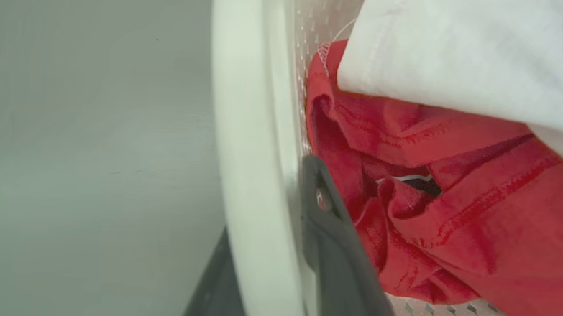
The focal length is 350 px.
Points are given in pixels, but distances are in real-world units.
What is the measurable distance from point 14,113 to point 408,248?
0.375m

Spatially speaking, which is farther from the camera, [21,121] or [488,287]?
[21,121]

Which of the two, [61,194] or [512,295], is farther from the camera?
[61,194]

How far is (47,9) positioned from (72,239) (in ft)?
0.751

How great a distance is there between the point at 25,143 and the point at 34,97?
46 mm

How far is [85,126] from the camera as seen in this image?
0.347 metres

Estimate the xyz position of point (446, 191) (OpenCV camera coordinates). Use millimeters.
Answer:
(78, 16, 165)

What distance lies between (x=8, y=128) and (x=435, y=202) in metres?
0.385

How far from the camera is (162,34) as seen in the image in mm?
353

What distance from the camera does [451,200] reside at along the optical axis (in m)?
0.165

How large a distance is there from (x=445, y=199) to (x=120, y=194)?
0.298 metres

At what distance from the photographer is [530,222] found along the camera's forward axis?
0.152m

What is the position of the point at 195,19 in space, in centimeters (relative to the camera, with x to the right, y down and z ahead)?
(-8.7, -14.1, 35.5)

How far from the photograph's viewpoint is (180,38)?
354 mm

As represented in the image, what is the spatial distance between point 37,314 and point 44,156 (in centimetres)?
15.1

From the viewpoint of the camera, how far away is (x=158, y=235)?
318 millimetres

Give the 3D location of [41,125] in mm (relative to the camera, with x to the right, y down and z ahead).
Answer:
(-235, -32, 343)

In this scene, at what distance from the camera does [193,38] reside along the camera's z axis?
13.97 inches

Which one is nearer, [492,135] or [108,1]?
[492,135]

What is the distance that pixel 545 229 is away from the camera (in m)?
0.149

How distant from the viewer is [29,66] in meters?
0.342
